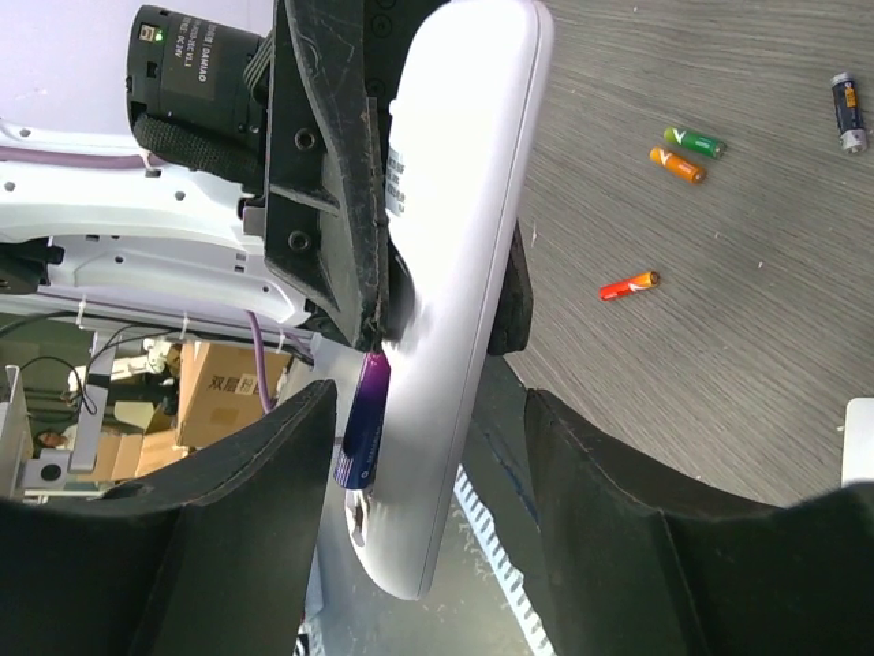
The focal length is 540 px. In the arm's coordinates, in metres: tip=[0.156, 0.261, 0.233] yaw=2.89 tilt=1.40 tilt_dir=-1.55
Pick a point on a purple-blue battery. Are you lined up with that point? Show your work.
Purple-blue battery: pixel (359, 451)
Where the gripper would land if lowered vertically: (802, 455)
Gap right in the picture ≈ 0.010 m (measured parallel to the ground, though from here the point appears left of the landing spot)
Gap up in the picture ≈ -0.020 m
Picture right, in the arm's axes = (cos(yaw), sin(yaw)) = (cos(2.89), sin(2.89)) = (-0.969, 0.249)
Picture up, in the arm's axes = (-sin(yaw), cos(yaw)) = (-0.249, -0.969)
Move = gap right × picture right + gap up × picture up = 0.010 × (-0.969, 0.249) + (-0.020) × (-0.249, -0.969) = (-0.005, 0.022) m
Target = tip + move = (0.156, 0.261) + (-0.005, 0.022) = (0.151, 0.283) m
Distance to move = √((-0.005)² + 0.022²) = 0.023 m
Lined up (within 0.02 m)? 0.023 ≥ 0.02, so no
